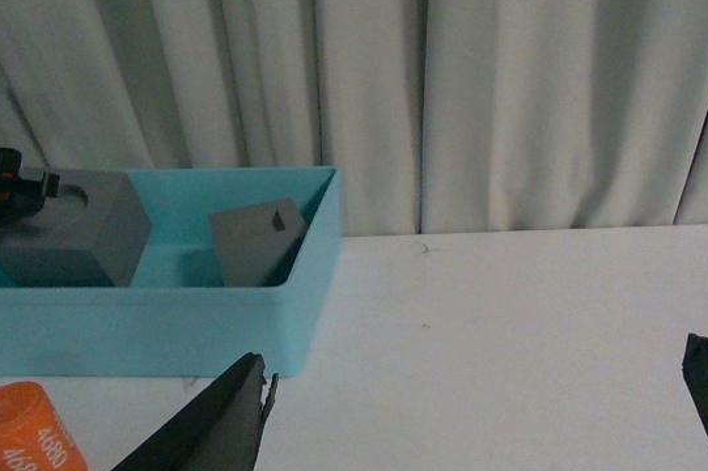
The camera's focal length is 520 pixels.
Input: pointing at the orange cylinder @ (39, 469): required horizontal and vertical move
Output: 250 millimetres left, then 227 millimetres down
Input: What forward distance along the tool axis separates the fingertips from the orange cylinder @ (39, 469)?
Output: around 139 millimetres
